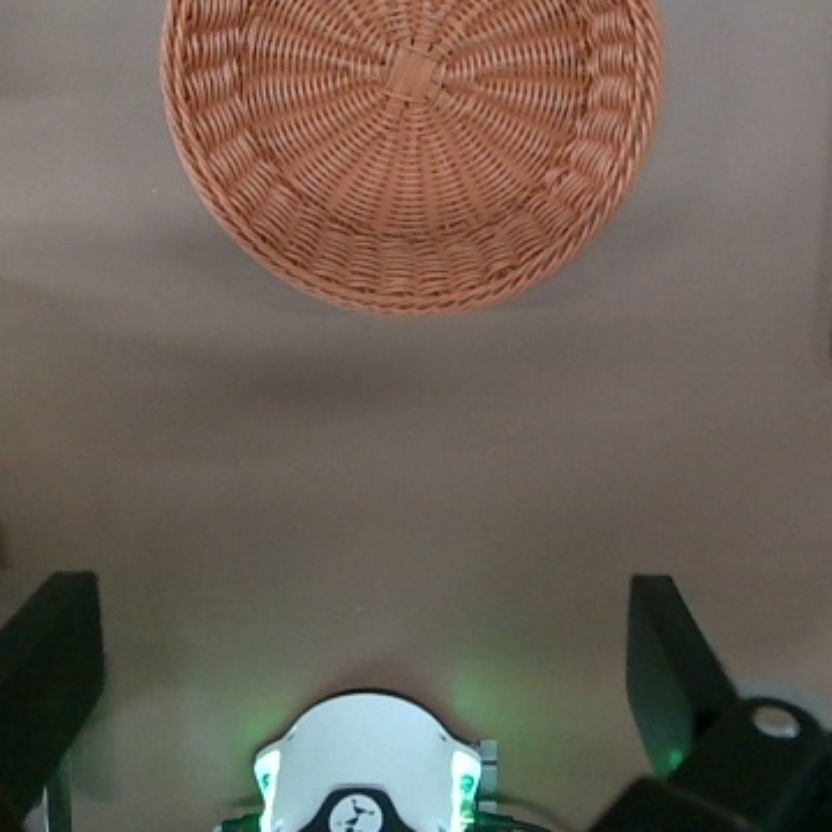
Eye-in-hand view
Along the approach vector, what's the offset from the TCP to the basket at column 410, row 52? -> It's 42.5 centimeters.
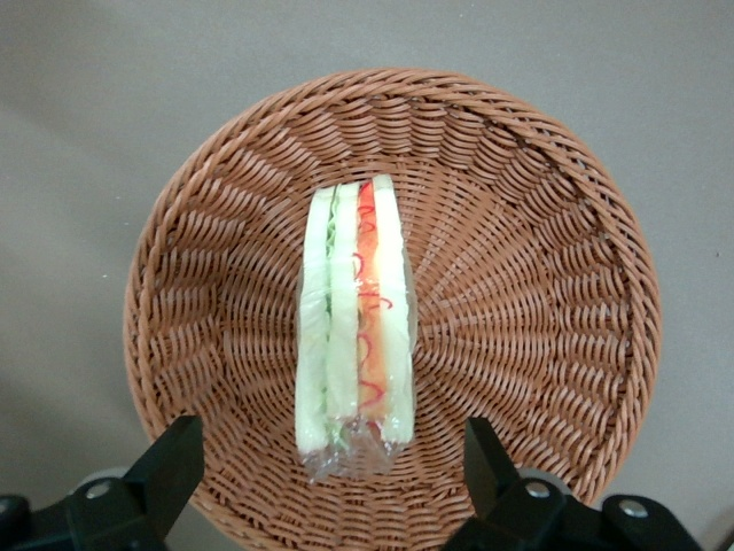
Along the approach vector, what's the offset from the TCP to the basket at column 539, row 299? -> It's 11.9 centimeters.
